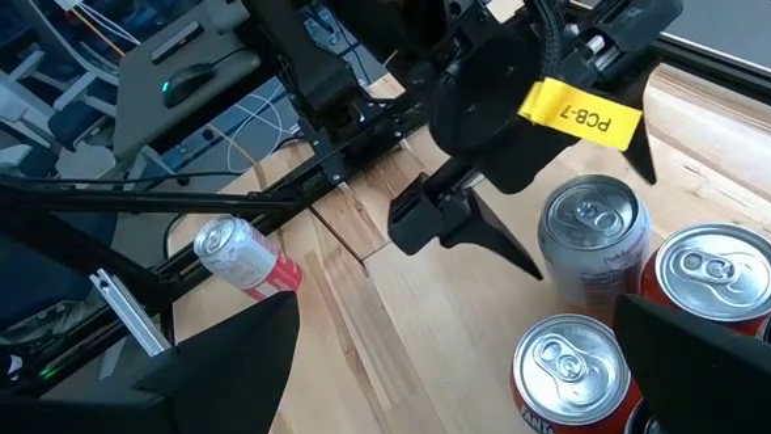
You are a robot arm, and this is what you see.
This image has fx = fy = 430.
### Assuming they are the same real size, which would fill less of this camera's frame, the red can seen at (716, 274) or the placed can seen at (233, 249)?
the placed can

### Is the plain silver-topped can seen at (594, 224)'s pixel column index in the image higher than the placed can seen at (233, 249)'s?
yes

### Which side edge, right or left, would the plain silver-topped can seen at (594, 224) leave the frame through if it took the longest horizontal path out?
left

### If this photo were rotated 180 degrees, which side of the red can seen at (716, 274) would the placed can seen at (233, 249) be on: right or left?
right

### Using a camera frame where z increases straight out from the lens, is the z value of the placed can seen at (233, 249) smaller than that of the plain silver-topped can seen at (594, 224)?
no

